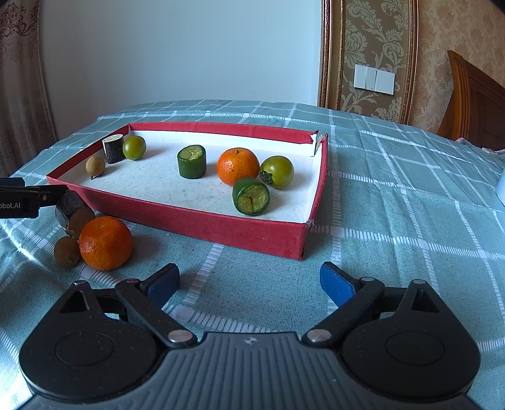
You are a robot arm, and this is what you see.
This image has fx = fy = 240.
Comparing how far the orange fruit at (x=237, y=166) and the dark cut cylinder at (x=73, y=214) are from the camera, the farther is the orange fruit.
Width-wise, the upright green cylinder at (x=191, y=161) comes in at 3.1 centimeters.
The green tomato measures 3.3 centimeters across.
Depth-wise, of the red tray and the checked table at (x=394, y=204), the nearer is the red tray.
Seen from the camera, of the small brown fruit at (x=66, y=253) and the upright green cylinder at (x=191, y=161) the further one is the upright green cylinder.
